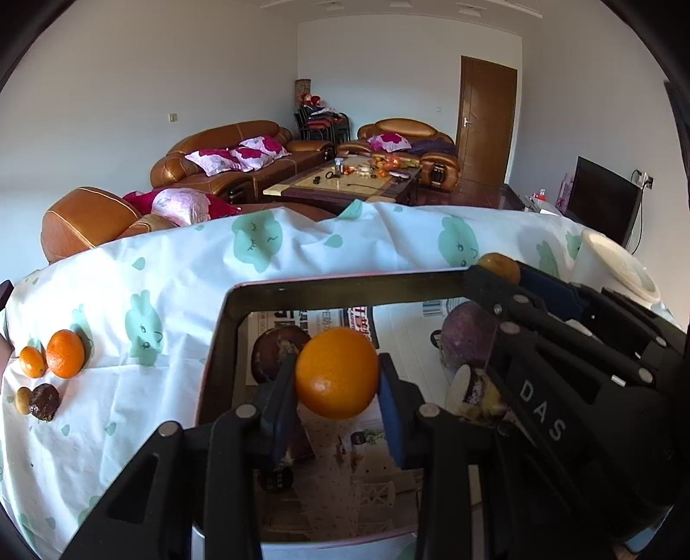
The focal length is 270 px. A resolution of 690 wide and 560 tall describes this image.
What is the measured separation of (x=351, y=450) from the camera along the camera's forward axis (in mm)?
128

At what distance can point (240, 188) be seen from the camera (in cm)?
186.3

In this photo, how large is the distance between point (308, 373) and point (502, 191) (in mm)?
4587

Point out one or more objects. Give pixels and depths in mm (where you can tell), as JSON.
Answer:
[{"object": "patterned cloth", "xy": [173, 276], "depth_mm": 181}, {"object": "small yellow fruit", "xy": [23, 401]}, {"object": "dark brown fruit", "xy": [276, 349], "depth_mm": 149}, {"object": "dark-rimmed tray", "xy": [345, 287], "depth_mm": 183}]

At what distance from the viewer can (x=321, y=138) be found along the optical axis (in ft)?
11.142

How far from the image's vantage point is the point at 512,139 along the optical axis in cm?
291.3

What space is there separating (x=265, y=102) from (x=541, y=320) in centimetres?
408.6

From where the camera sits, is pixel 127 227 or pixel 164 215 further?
pixel 164 215

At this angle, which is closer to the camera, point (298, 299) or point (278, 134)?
point (298, 299)

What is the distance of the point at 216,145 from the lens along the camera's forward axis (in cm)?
216.9

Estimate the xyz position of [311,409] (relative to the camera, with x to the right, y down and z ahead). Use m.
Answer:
(-0.010, 0.046, 0.099)

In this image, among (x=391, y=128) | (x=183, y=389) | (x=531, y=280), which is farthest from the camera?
(x=391, y=128)

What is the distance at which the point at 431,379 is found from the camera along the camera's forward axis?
0.533 feet

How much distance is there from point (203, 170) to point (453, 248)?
7.672 feet

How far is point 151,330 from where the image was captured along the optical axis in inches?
7.03

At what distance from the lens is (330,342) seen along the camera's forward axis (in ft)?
0.346

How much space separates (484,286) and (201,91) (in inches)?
129.07

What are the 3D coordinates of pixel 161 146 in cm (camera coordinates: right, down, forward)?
(-170.6, -144.8, 184.2)
